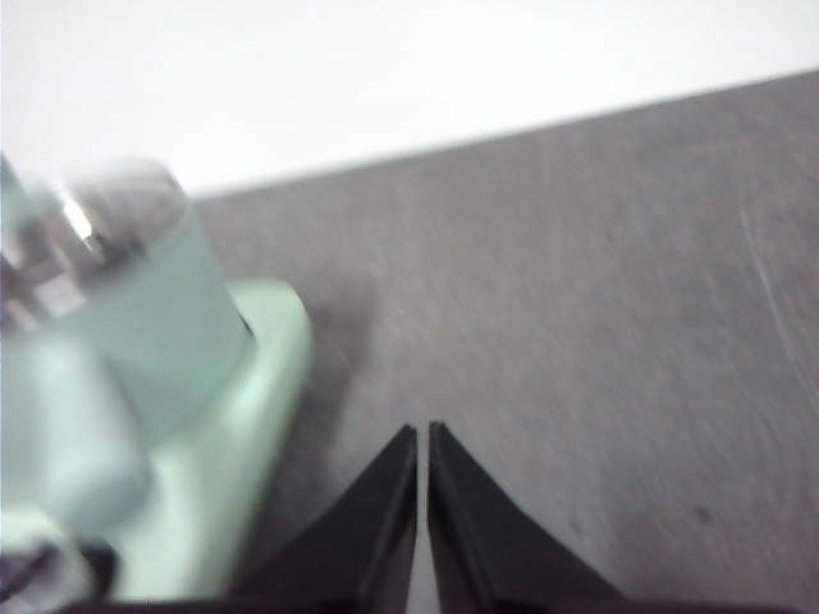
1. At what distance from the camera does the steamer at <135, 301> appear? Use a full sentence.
The picture puts the steamer at <135, 301> at a depth of 245 mm.
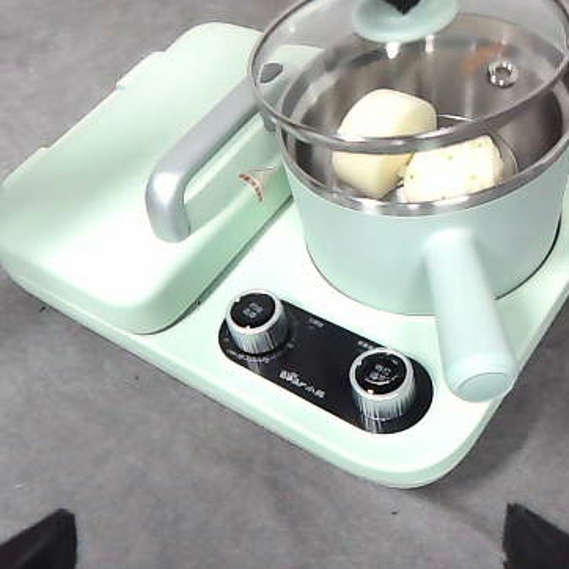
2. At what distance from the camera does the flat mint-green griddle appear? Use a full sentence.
The picture puts the flat mint-green griddle at a depth of 452 mm.
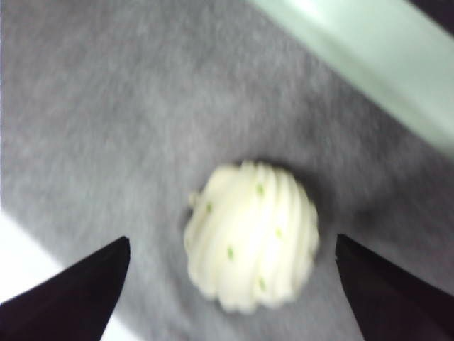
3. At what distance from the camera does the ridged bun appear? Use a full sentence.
The picture puts the ridged bun at a depth of 113 mm.
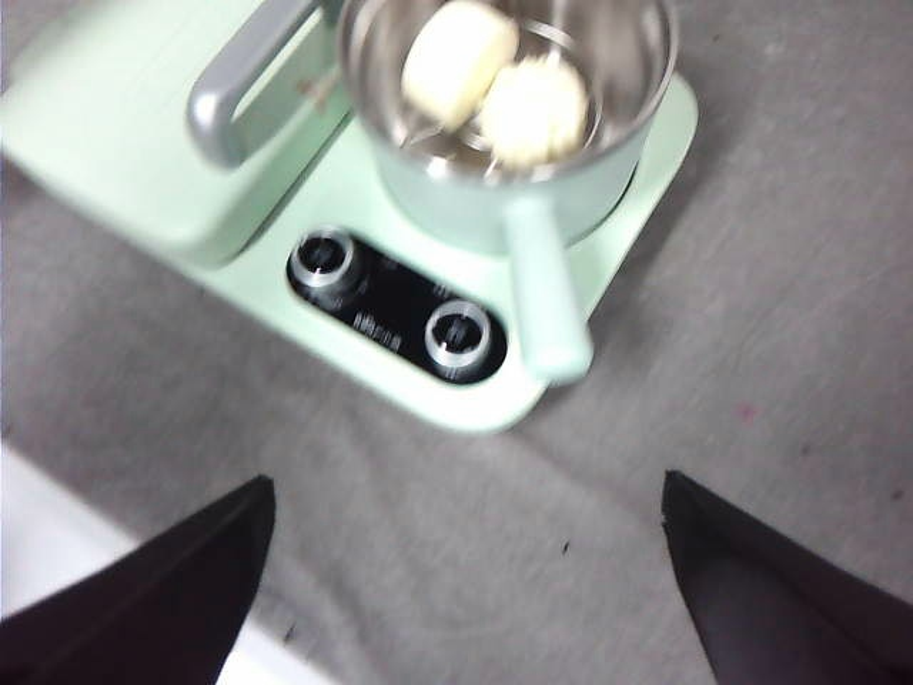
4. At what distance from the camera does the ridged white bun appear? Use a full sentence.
The picture puts the ridged white bun at a depth of 308 mm.
